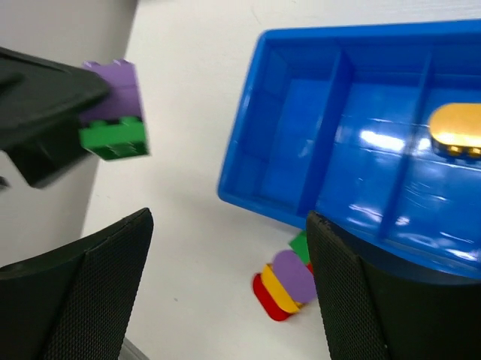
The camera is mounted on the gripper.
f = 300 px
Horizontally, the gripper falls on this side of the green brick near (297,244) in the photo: left
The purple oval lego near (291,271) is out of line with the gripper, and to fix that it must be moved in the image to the left.
